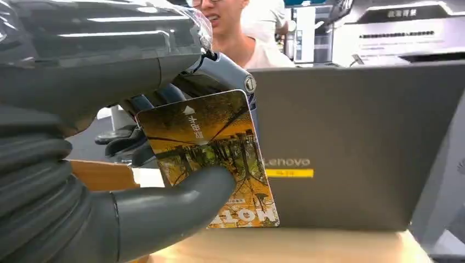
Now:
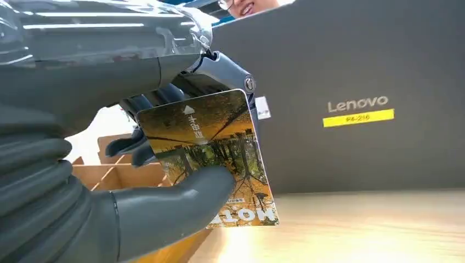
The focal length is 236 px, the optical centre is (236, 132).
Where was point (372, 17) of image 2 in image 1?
[316, 97]
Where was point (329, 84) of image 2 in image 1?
[275, 143]
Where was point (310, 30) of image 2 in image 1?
[263, 97]
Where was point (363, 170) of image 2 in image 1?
[295, 213]
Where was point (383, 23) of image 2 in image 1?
[324, 104]
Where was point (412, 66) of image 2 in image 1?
[342, 140]
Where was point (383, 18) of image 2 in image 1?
[324, 100]
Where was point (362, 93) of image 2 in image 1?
[301, 154]
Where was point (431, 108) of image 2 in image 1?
[352, 173]
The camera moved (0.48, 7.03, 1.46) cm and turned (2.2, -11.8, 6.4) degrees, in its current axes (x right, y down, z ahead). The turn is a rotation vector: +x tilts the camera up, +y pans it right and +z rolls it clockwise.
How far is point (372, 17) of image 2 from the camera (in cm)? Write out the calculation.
Same point in image 1: (316, 97)
Lens distortion: small
Corrected for the turn = (316, 97) rotated by (-2.2, 11.8, -6.4) degrees = (370, 91)
Shift in y = 91 - 17 = 74 px
Pixels from centre = 91 - 132 = -41 px
Depth = (focal length * move down - pixels from centre * move ahead) / shift = (236 * 7.03 - (-41) * 1.46) / 74 = (1659.08 - (-59.86)) / 74 = 1718.94 / 74 = 23.2 cm
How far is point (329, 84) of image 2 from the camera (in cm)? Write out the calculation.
Same point in image 1: (275, 143)
Lens distortion: small
Corrected for the turn = (275, 143) rotated by (-2.2, 11.8, -6.4) degrees = (329, 146)
Shift in y = 146 - 84 = 62 px
Pixels from centre = 146 - 132 = 14 px
Depth = (focal length * move down - pixels from centre * move ahead) / shift = (236 * 7.03 - 14 * 1.46) / 62 = (1659.08 - 20.44) / 62 = 1638.64 / 62 = 26.4 cm
